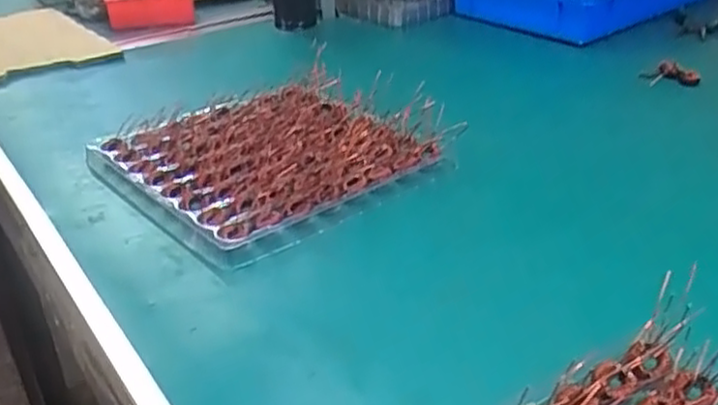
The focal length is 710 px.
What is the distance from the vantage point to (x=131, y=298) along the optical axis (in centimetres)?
56.8

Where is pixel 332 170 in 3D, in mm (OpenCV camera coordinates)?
(-26, -32, 707)

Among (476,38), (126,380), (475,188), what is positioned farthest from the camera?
(476,38)

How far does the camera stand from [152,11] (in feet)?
4.255

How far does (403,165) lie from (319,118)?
0.140 meters

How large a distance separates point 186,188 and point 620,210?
433mm

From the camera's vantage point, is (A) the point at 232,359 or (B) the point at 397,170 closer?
(A) the point at 232,359

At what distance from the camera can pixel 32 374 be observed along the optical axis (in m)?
1.301

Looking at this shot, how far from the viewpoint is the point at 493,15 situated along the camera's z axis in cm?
121.2

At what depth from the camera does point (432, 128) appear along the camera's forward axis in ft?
2.523

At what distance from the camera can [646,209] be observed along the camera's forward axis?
72.2 cm

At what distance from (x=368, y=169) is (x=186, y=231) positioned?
0.623 ft

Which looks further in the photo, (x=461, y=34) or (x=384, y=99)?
(x=461, y=34)

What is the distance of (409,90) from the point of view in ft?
2.701

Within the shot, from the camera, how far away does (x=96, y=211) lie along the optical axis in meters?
0.672

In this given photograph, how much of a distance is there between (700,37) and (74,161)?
3.069 ft

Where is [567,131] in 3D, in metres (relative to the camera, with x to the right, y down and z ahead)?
(0.247, -0.084, 0.844)

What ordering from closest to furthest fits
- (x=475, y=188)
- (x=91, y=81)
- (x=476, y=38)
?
(x=475, y=188)
(x=91, y=81)
(x=476, y=38)

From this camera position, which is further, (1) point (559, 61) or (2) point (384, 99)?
(1) point (559, 61)

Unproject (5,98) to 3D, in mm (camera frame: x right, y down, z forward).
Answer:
(-466, -137, 938)

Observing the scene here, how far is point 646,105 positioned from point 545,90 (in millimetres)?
130

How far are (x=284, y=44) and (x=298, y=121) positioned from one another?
0.443 m

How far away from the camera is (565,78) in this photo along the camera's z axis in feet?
3.307
